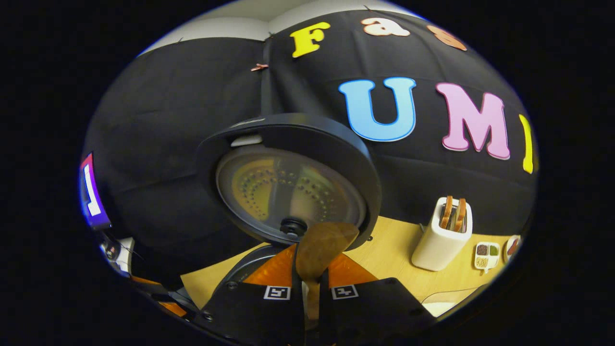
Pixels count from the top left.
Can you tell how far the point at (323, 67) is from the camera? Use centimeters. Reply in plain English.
Seen from the camera, the point at (323, 67) lies at a depth of 66.0 cm.
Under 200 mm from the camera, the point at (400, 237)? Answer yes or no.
no
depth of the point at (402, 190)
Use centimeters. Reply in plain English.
The point at (402, 190) sits 62.2 cm from the camera.
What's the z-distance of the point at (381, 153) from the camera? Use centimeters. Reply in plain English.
From where the picture was taken, the point at (381, 153) is about 64.4 cm away.
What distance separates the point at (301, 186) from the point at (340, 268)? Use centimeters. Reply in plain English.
The 3D distance between the point at (301, 186) and the point at (340, 268) comes to 10.8 cm.
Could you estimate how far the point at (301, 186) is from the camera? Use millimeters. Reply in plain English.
Measured from the camera, the point at (301, 186) is 172 mm away.
